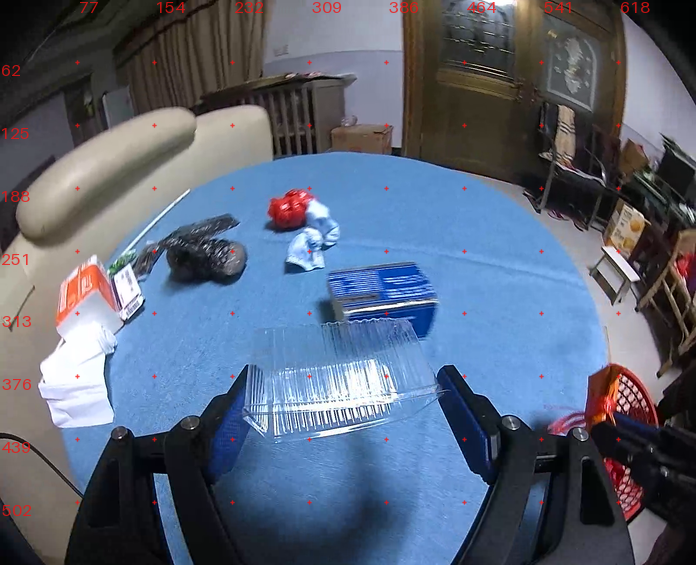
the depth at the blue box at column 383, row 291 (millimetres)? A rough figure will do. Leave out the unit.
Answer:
229
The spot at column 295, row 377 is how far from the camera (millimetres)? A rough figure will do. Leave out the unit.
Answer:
101
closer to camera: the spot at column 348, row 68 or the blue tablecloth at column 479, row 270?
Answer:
blue tablecloth at column 479, row 270
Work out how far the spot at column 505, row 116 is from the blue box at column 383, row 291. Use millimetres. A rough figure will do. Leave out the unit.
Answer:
2521
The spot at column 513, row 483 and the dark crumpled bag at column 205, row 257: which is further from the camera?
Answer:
dark crumpled bag at column 205, row 257
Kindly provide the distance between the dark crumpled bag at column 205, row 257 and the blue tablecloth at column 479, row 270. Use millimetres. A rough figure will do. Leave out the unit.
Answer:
329
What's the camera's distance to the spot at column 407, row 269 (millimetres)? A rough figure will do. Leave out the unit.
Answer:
248
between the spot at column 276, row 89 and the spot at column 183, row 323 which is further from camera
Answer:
spot at column 276, row 89
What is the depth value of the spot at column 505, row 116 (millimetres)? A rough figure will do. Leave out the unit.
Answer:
1630
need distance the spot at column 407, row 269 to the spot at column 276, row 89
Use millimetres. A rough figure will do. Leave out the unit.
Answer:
2014
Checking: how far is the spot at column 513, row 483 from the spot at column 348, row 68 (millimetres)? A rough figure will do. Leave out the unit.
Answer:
2660
